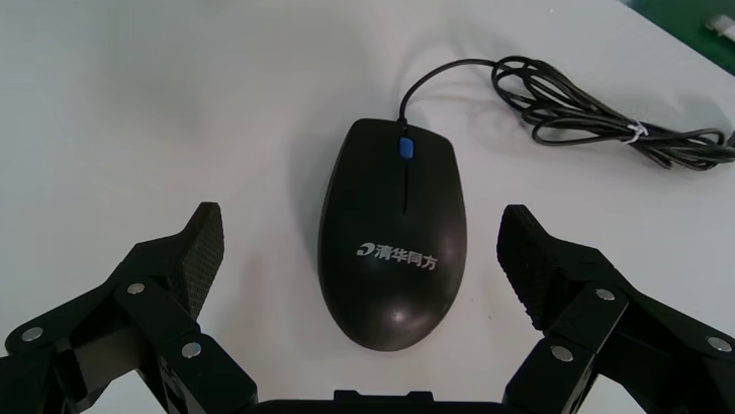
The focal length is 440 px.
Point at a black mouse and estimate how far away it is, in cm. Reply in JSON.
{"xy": [392, 226], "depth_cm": 19.3}
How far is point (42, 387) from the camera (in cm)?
7.3
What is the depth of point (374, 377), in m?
0.192
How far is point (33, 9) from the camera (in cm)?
25.1
